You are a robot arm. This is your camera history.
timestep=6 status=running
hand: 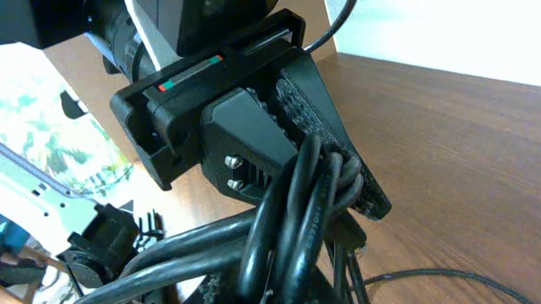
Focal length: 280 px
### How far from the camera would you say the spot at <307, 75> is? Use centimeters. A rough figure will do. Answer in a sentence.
Looking through the camera, the spot at <307, 75> is about 12 centimetres away.

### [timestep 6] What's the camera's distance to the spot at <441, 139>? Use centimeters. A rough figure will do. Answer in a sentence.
The depth at the spot at <441, 139> is 50 centimetres.

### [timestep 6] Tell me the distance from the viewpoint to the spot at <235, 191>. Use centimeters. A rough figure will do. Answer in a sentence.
Looking through the camera, the spot at <235, 191> is about 14 centimetres away.

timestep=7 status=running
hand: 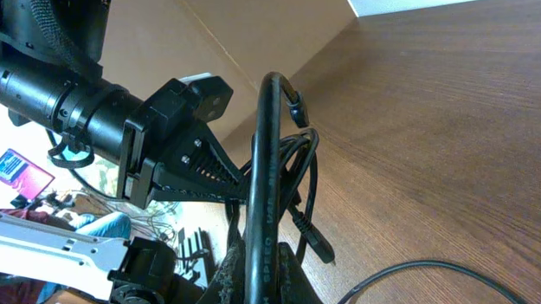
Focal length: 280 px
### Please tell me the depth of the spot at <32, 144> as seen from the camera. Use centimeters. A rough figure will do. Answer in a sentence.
Measured from the camera, the spot at <32, 144> is 208 centimetres away.

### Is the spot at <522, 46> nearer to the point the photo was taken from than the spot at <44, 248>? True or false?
false

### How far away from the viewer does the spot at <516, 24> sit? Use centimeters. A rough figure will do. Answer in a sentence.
In this image, the depth of the spot at <516, 24> is roughly 46 centimetres.

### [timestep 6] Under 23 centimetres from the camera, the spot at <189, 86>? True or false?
true

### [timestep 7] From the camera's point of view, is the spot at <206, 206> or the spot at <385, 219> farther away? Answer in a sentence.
Given the spot at <385, 219> and the spot at <206, 206>, the farther one from the lens is the spot at <206, 206>.

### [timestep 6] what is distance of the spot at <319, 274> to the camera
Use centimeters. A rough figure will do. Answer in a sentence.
The spot at <319, 274> has a depth from the camera of 7 centimetres.

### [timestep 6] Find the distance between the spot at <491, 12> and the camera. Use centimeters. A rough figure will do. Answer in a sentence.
The depth of the spot at <491, 12> is 53 centimetres.

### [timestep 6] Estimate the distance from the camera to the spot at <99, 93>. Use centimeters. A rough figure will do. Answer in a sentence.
Seen from the camera, the spot at <99, 93> lies at a depth of 78 centimetres.

